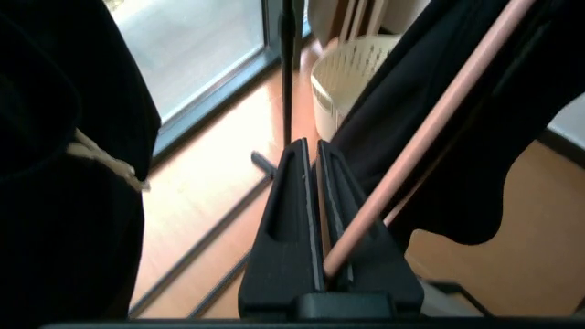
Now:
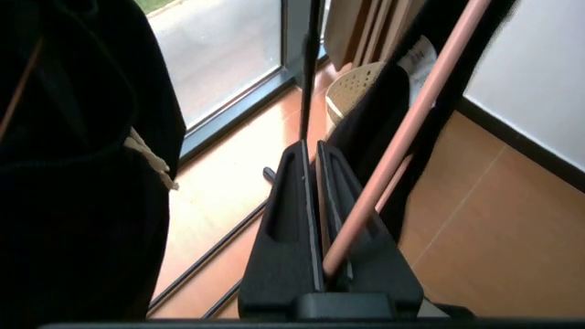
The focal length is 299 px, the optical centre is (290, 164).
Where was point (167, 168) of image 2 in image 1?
[132, 171]
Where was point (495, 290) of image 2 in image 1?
[487, 264]
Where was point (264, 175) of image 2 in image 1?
[253, 159]
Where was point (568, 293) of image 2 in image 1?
[557, 264]
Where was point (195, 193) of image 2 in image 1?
[183, 181]
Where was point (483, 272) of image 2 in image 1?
[475, 248]
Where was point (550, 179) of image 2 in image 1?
[542, 152]
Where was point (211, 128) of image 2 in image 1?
[197, 114]
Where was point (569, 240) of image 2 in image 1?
[559, 212]
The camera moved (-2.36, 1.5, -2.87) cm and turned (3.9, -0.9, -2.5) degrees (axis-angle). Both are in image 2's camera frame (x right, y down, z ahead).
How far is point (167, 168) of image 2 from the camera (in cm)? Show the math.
Match in image 1: (132, 171)
Lens distortion: small
Corrected for the turn = (132, 171) rotated by (-3.9, 0.9, 2.5) degrees = (137, 185)
Shift in x = 137 - 167 = -30 px
Pixels from centre = 137 - 290 = -153 px
Depth = (focal length * move right - pixels from centre * move ahead) / shift = (299 * (-2.36) - (-153) * (-2.87)) / (-30) = (-705.64 - 439.11) / (-30) = -1144.75 / (-30) = 38.2 cm
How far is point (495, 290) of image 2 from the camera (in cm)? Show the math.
Match in image 1: (487, 264)
Lens distortion: small
Corrected for the turn = (487, 264) rotated by (-3.9, 0.9, 2.5) degrees = (494, 297)
Shift in y = 297 - 290 = 7 px, too small to triangulate
Depth ≈ 109.8 cm
